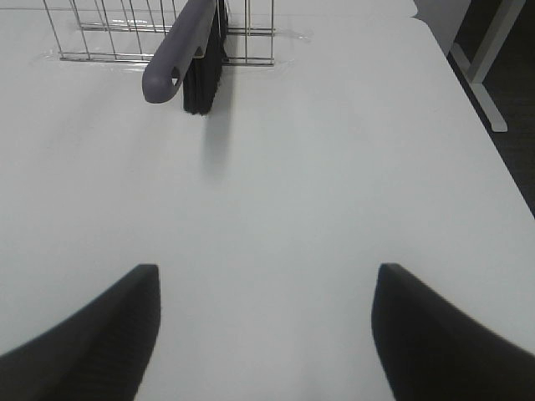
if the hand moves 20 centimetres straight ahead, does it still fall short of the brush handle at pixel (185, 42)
Yes.

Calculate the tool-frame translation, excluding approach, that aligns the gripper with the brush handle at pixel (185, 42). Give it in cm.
The move is 6.9 centimetres left and 5.8 centimetres up.

